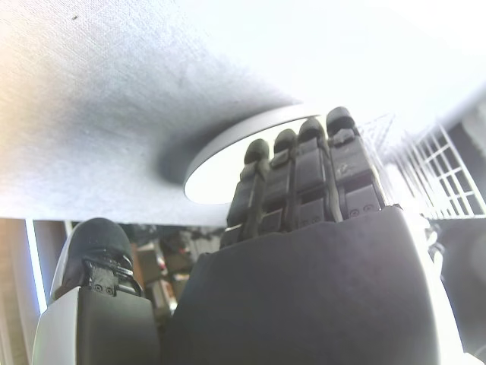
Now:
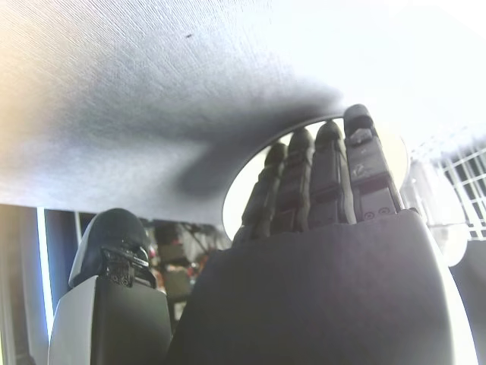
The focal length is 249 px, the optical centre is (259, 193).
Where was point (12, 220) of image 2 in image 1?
[1, 237]
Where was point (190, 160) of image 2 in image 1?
[147, 154]
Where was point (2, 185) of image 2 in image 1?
out of view
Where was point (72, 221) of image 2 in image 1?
[63, 230]
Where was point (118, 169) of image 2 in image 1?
[75, 170]
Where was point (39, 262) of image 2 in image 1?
[32, 276]
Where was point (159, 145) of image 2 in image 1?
[106, 141]
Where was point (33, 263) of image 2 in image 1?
[26, 277]
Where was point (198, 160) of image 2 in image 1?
[155, 154]
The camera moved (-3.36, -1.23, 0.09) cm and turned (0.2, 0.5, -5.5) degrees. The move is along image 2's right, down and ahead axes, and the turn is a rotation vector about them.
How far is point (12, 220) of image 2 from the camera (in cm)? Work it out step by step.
Same point in image 1: (1, 237)
Lens distortion: too large to triangulate
Depth by eye: about 41.0 cm
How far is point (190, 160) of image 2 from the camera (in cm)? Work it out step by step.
Same point in image 1: (147, 154)
Lens distortion: small
Corrected for the turn = (147, 154) rotated by (-0.2, -0.5, 5.5) degrees = (149, 144)
Shift in x = 149 - 190 = -41 px
Pixels from centre = 149 - 259 = -110 px
Depth = (focal length * move right - pixels from centre * move ahead) / shift = (249 * (-3.36) - (-110) * 0.09) / (-41) = (-836.64 - (-9.9)) / (-41) = -826.74 / (-41) = 20.2 cm
